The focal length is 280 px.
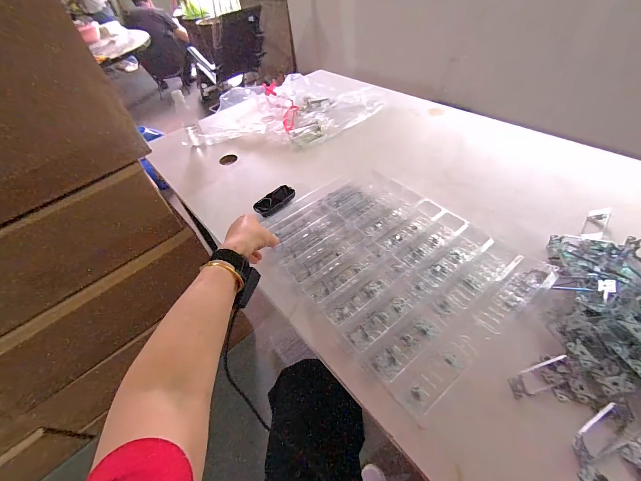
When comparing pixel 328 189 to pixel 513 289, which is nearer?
pixel 513 289

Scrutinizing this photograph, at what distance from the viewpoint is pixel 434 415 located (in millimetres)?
379

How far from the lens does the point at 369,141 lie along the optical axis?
883 mm

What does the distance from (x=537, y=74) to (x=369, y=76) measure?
1.116 metres

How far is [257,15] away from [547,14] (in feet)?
5.761

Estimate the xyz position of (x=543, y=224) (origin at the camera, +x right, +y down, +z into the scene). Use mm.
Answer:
(477, -34, 596)

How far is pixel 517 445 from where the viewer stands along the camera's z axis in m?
0.355

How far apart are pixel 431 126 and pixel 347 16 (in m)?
1.655

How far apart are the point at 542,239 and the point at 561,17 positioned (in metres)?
1.404

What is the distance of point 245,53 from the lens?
2.226 metres

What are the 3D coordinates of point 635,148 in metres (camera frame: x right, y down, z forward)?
(1.539, -0.451, 1.362)

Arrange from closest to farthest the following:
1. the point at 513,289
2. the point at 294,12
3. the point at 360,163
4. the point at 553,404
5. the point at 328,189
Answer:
the point at 553,404, the point at 513,289, the point at 328,189, the point at 360,163, the point at 294,12

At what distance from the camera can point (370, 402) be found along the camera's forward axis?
1.336 ft

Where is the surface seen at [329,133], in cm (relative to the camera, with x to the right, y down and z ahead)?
(3.1, -35.4, 92.0)

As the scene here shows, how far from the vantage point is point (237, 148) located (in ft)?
3.014

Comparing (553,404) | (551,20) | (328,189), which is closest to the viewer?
(553,404)

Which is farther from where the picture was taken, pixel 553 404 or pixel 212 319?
pixel 553 404

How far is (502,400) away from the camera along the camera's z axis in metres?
0.381

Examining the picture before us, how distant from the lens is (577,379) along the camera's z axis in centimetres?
38.8

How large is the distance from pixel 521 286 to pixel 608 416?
0.186m

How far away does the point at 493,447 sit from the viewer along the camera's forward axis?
358mm

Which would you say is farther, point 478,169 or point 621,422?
point 478,169

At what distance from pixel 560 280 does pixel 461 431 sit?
32.2 cm
